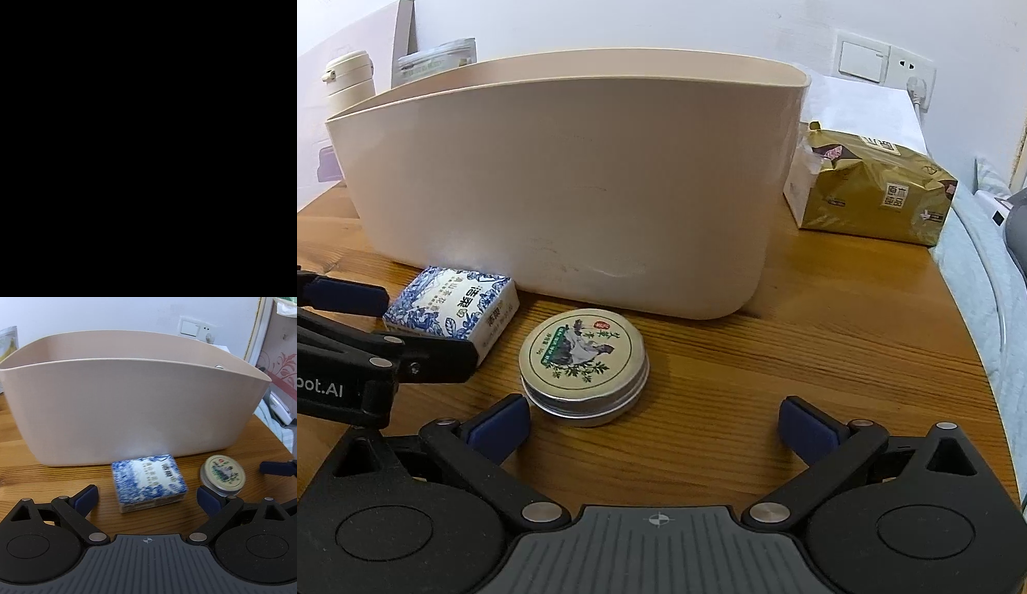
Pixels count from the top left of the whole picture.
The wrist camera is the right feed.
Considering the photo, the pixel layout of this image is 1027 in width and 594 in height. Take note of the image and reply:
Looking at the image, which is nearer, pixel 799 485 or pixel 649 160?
pixel 799 485

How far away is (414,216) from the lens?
7.03 inches

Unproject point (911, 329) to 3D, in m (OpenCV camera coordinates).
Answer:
(0.148, 0.018, 0.195)

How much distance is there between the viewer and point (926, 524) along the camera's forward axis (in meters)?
0.044

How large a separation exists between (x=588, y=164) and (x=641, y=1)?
0.534m

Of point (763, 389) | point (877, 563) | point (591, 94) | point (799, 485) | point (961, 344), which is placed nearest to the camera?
point (877, 563)

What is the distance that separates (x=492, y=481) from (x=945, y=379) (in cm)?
21.3

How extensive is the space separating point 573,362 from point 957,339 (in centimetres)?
22.4

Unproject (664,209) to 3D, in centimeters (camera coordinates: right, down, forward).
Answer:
(0.1, -3.3, 14.2)

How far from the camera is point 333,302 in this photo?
15.4 centimetres

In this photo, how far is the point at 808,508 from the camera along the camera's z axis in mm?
57

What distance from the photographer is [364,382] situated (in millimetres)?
76

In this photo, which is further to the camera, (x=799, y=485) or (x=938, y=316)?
(x=938, y=316)

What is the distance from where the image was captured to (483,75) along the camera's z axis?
0.291m

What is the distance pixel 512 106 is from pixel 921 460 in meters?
0.163

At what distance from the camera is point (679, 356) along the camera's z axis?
177 millimetres

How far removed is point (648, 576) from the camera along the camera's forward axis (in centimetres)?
4.2
